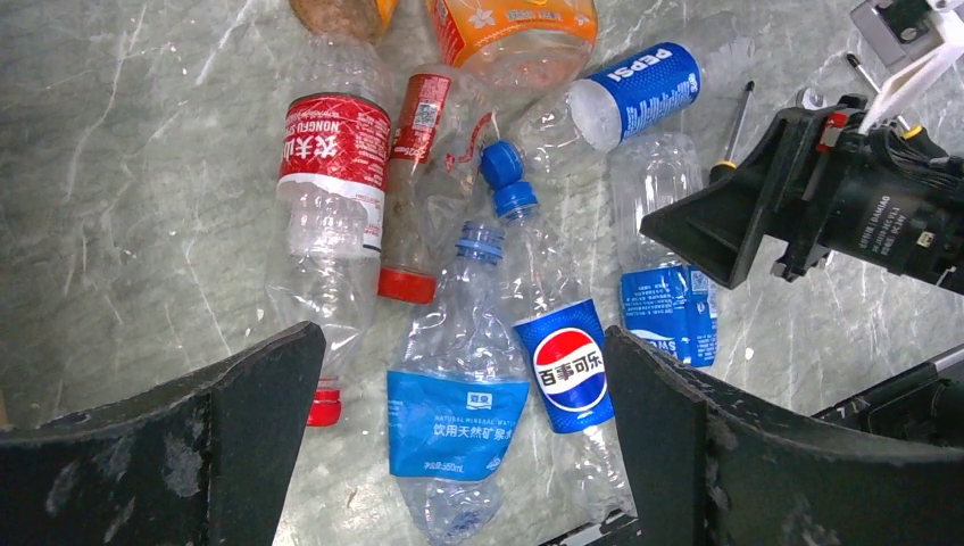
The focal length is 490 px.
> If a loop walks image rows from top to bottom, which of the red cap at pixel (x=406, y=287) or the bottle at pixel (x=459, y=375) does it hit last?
the bottle
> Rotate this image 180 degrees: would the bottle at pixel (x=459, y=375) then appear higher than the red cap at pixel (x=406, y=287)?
yes
